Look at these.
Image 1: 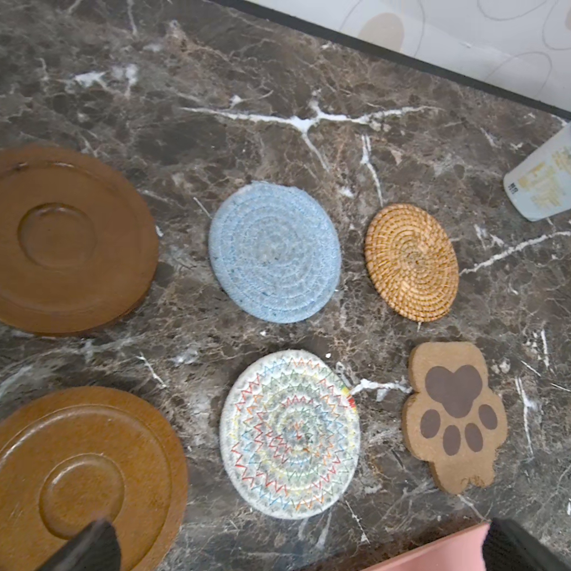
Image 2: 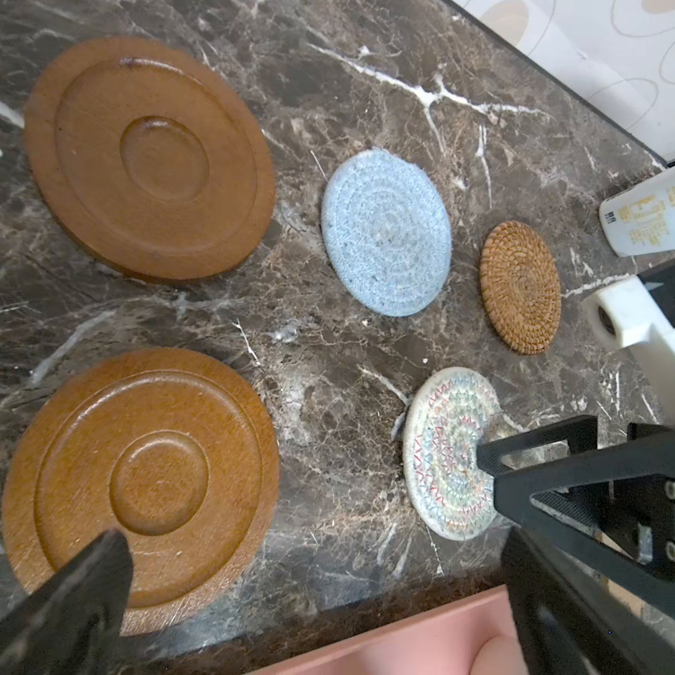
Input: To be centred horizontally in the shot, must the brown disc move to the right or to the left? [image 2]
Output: right
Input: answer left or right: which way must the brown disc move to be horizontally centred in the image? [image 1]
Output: right
